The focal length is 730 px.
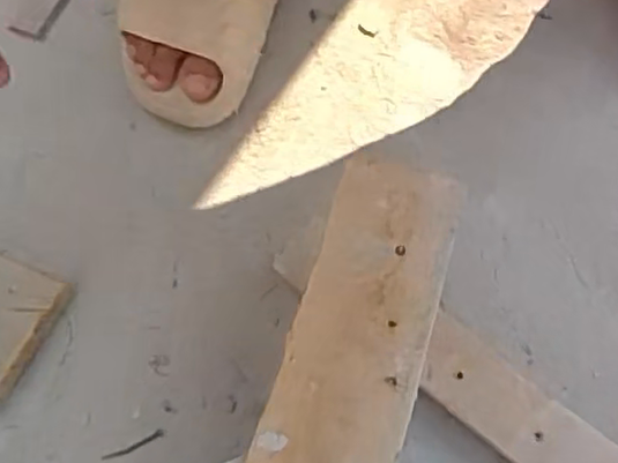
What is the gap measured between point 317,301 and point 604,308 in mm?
267

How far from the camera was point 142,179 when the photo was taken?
711 millimetres

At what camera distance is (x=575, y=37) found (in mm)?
673

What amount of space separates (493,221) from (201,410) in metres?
0.289

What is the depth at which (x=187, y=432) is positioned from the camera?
617 millimetres

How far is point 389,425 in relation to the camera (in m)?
0.424

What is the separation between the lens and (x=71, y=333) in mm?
678

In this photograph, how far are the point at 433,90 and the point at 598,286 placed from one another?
23.8cm

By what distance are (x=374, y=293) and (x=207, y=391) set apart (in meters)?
0.229

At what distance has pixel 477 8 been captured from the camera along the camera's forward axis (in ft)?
2.307

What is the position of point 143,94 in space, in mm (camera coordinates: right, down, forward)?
(-136, -119, 721)

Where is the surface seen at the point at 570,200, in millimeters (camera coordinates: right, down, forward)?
(230, -29, 619)

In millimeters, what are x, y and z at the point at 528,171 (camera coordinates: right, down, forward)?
(196, -55, 636)

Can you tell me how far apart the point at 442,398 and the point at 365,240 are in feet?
0.523

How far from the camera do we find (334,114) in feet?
2.264

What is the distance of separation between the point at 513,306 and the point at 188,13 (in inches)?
14.76

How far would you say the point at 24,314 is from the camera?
2.230ft

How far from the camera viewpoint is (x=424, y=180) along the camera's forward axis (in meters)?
0.478
